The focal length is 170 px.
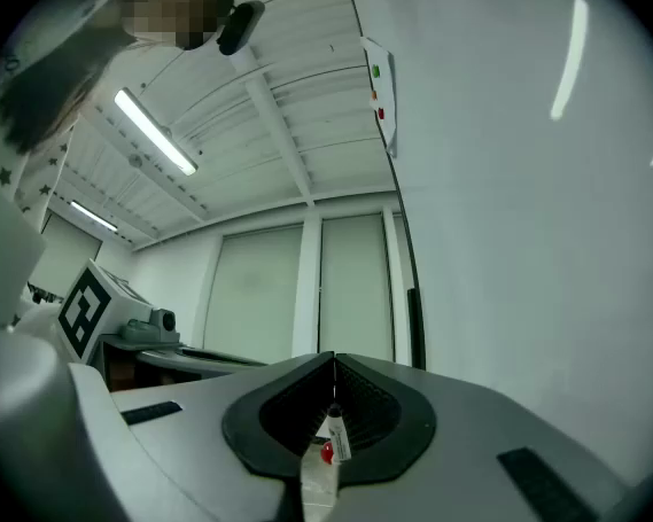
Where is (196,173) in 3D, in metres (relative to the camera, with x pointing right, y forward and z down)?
(-1.655, 1.801, -1.111)

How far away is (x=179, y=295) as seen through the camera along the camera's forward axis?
85.61 inches

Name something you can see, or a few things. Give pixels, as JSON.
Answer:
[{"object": "white marker", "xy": [333, 433]}]

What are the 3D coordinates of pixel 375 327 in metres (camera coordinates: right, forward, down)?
(0.476, 1.577, 0.647)

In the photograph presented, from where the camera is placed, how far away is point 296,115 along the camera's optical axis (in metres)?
1.277

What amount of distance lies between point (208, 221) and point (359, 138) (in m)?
2.412

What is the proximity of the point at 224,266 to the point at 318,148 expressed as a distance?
196.8 centimetres

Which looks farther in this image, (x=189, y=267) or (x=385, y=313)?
(x=189, y=267)

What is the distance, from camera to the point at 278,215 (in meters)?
2.213

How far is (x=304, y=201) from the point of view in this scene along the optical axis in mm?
2042

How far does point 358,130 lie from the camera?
1370 mm

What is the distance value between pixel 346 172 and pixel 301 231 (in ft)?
2.940

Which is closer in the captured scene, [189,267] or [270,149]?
[270,149]

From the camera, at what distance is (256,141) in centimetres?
148.9

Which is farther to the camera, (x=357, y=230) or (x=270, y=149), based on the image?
(x=357, y=230)

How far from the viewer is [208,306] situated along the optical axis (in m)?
2.130

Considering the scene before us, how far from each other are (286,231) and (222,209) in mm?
1150

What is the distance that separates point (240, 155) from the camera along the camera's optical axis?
162.3cm
